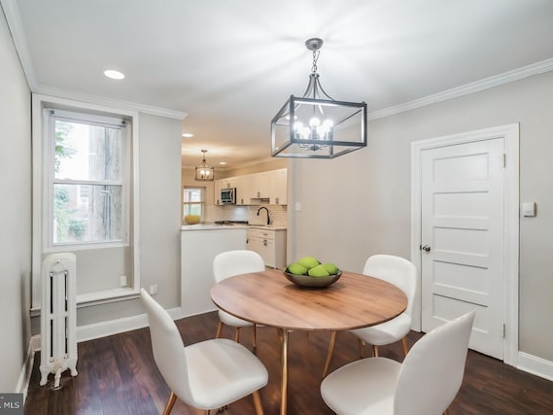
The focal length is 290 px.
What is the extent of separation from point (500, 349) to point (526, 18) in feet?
8.04

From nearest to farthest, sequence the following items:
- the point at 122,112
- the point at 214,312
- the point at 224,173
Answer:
the point at 122,112 → the point at 214,312 → the point at 224,173

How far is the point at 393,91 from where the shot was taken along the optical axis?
2.80m

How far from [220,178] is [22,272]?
6735mm

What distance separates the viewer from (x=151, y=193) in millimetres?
3202

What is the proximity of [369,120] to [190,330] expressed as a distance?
3.09 meters

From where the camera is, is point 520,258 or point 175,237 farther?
point 175,237

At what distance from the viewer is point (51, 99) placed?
2.62 m

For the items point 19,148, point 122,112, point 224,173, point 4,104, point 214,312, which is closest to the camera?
point 4,104

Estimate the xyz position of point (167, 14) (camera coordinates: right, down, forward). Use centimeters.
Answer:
(-61, -109, 163)

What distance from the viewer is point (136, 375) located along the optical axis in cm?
220

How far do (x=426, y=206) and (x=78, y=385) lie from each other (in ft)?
10.9

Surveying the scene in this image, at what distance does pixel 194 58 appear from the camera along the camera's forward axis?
6.97ft

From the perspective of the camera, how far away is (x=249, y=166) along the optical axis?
754 centimetres

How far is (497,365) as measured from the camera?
2441mm

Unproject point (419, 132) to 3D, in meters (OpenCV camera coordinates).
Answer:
(1.45, -0.76, 3.05)

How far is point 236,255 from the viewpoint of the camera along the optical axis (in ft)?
8.35

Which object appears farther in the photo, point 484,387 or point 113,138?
point 113,138

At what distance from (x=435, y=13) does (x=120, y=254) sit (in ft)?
11.1

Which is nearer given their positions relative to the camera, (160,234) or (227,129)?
(160,234)

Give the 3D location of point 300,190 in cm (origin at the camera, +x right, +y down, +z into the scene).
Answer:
(35, -26, 439)

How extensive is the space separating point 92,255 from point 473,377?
3.54m

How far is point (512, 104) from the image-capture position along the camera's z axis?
8.05ft
